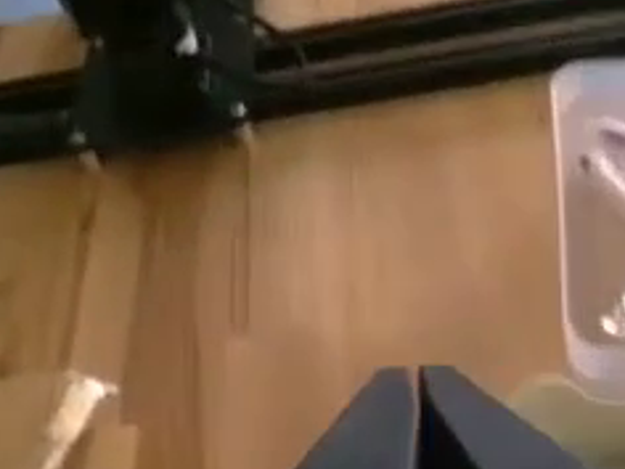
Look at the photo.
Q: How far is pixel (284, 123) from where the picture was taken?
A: About 22.4in.
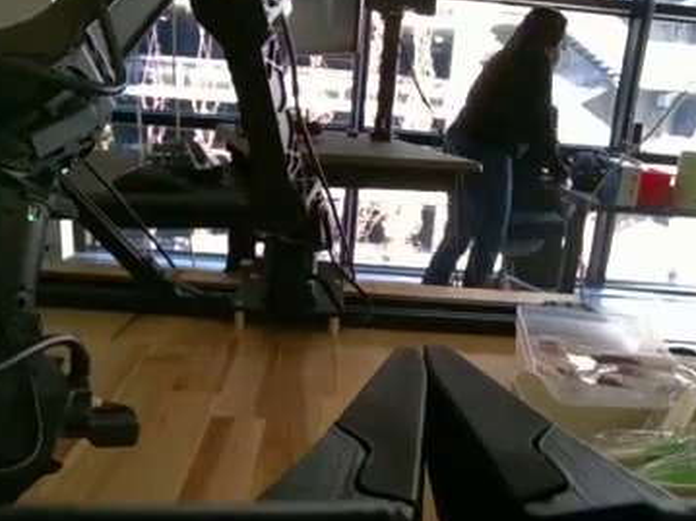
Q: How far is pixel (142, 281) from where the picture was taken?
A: About 28.3in.
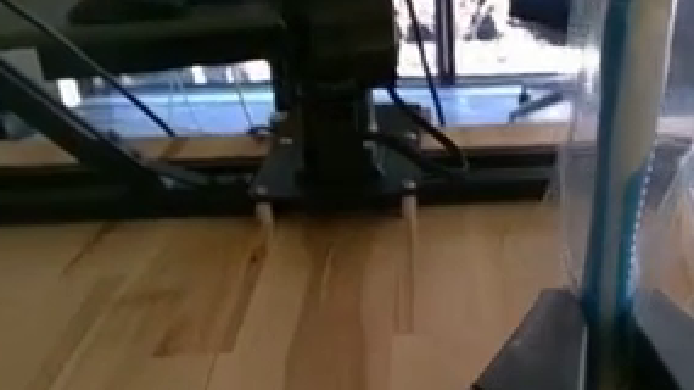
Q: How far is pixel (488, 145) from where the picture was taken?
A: About 26.8in.
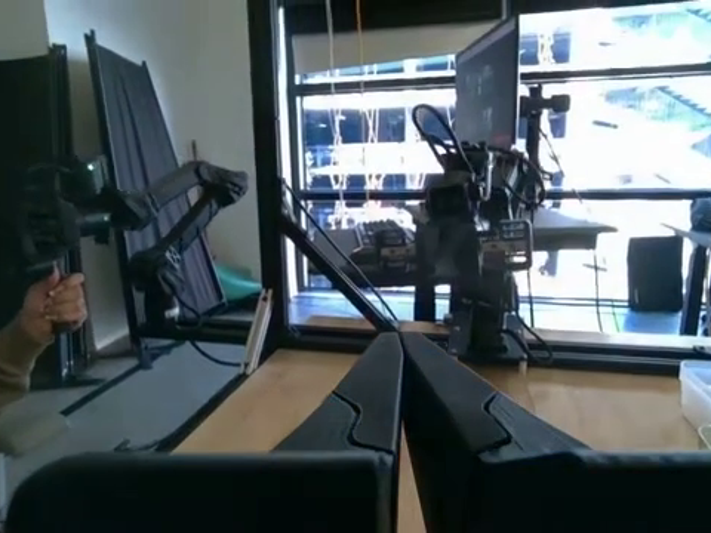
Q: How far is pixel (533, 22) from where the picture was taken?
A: About 128.2in.
